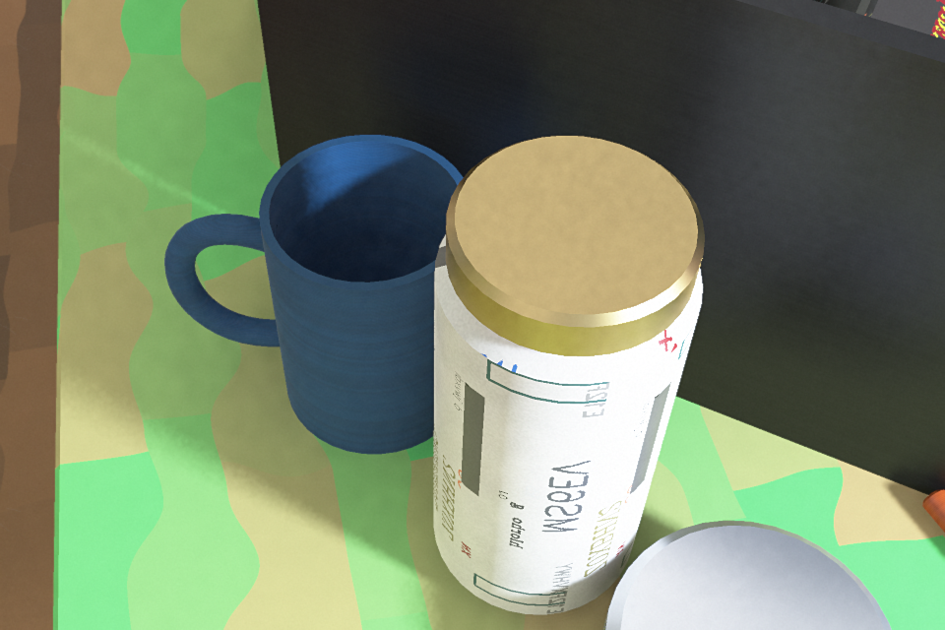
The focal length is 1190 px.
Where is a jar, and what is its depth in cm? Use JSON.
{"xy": [556, 363], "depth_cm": 27.5}
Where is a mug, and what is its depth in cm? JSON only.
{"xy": [328, 323], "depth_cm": 36.0}
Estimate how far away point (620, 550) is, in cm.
36.2
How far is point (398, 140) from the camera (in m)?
0.385
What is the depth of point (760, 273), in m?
0.370
